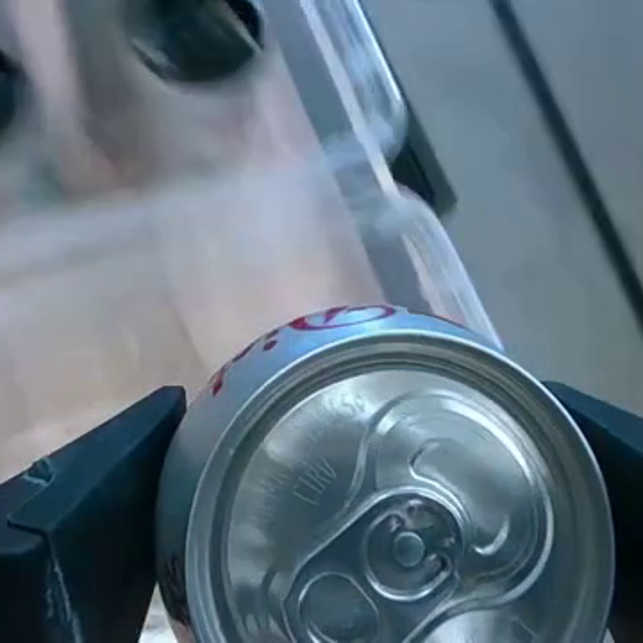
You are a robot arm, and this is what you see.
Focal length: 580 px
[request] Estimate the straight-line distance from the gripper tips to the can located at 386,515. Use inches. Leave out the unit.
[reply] 1.2
